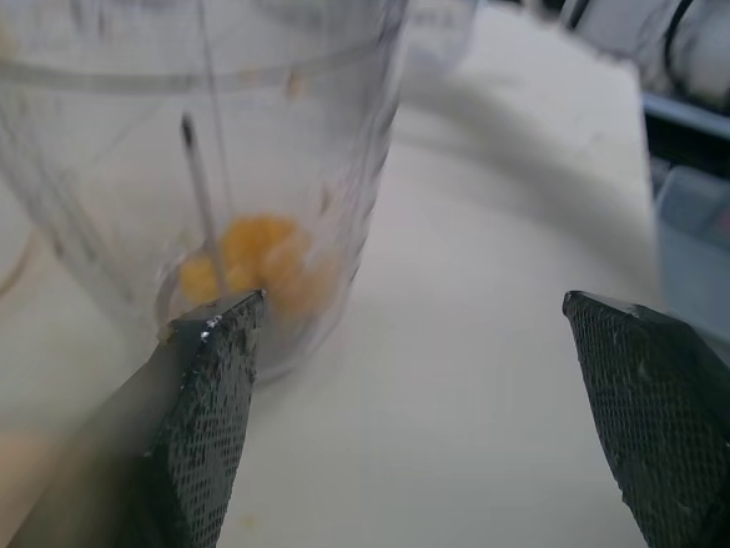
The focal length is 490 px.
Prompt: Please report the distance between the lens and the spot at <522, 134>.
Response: 16.0 inches

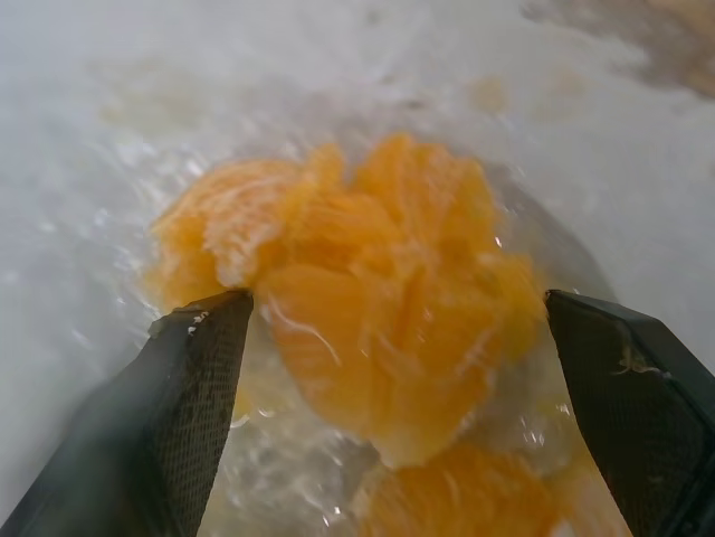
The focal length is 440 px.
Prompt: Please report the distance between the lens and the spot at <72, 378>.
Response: 4.2 inches

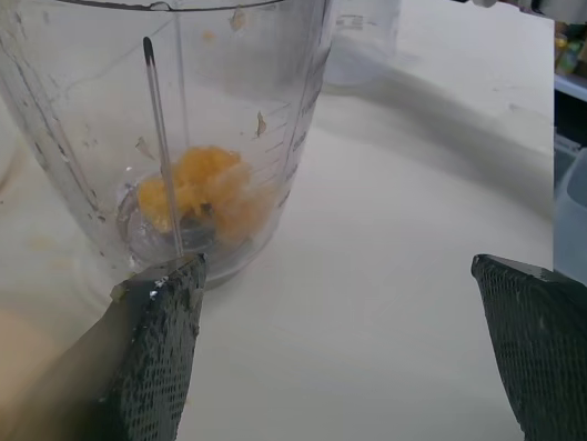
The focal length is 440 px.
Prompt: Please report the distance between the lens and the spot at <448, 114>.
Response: 15.4 inches

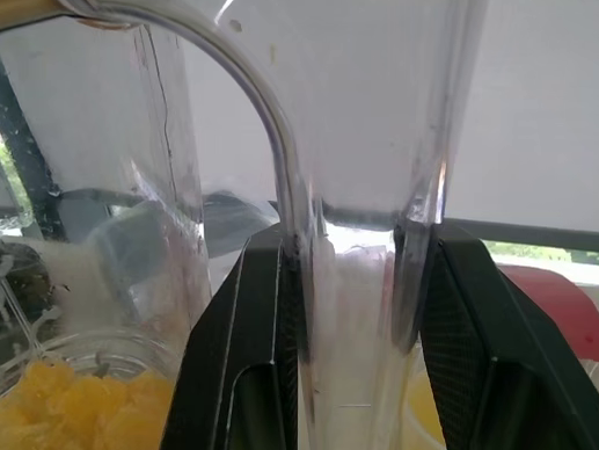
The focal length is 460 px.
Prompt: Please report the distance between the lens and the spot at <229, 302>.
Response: 2.7 inches

